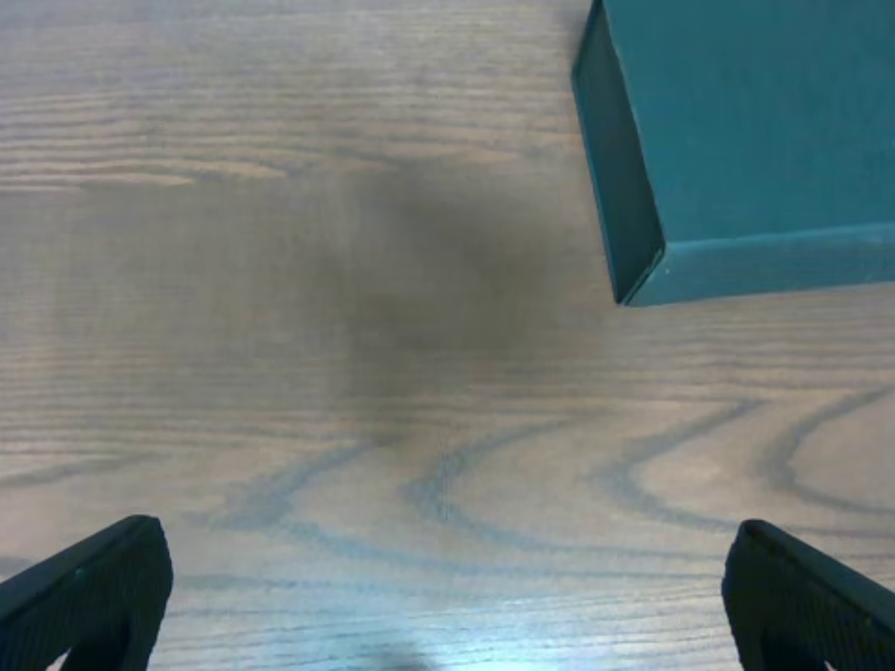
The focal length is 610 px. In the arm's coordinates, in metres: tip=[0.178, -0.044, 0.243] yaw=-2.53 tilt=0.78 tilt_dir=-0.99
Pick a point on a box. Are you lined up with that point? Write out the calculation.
Box: at (804, 157)
Going straight down, the gripper lands at: (428, 544)
Error right in the picture ≈ 0.195 m
Error up in the picture ≈ 0.192 m
Picture right, in the arm's axes = (cos(yaw), sin(yaw)) = (cos(-2.53), sin(-2.53)) = (-0.819, -0.574)
Picture up, in the arm's axes = (-sin(yaw), cos(yaw)) = (0.574, -0.819)
Move = error right × picture right + error up × picture up = 0.195 × (-0.819, -0.574) + 0.192 × (0.574, -0.819) = (-0.049, -0.269) m
Target = tip + move = (0.178, -0.044) + (-0.049, -0.269) = (0.129, -0.313) m
Length of the move = √((-0.049)² + (-0.269)²) = 0.273 m
Lined up (within 0.02 m)? 0.273 ≥ 0.02, so no
